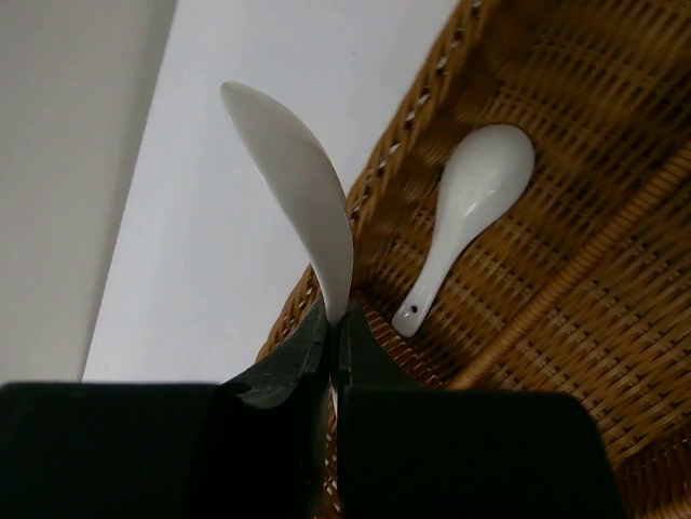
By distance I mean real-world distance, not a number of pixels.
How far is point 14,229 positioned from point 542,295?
0.51 m

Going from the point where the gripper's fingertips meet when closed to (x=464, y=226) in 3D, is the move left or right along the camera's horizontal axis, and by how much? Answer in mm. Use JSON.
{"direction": "right", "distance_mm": 65}

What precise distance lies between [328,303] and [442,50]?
126 millimetres

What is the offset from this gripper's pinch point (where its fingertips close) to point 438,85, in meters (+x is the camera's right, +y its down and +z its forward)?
(0.043, -0.094, 0.036)

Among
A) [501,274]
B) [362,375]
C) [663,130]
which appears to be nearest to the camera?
[362,375]

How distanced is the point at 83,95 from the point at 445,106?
379 millimetres

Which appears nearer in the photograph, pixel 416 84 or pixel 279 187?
pixel 279 187

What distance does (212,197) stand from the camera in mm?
393

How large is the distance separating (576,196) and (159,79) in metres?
0.40

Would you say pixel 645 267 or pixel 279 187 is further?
pixel 645 267

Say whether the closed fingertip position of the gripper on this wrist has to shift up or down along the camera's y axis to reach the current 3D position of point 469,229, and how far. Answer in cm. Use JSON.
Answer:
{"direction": "up", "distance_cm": 3.3}

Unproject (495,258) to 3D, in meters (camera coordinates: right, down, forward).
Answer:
(0.079, 0.001, 0.238)

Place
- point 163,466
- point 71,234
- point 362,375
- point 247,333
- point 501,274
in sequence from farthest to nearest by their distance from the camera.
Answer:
point 71,234
point 247,333
point 501,274
point 362,375
point 163,466

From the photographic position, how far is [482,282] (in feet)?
0.80

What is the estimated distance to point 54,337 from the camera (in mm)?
579

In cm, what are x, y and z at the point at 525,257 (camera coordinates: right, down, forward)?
(9.2, 0.1, 22.7)

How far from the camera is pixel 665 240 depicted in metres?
0.19

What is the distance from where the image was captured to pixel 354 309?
0.13 meters

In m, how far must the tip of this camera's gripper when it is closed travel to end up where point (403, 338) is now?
0.14

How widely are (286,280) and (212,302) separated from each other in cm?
11.2

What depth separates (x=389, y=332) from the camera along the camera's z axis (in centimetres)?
27.6

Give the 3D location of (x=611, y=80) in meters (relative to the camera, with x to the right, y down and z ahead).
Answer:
(0.117, -0.080, 0.190)

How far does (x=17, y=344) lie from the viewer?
0.54 meters

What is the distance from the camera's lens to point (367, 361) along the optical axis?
0.297 feet

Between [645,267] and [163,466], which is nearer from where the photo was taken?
[163,466]

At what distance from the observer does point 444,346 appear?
266 mm

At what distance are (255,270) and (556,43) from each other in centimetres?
27.5
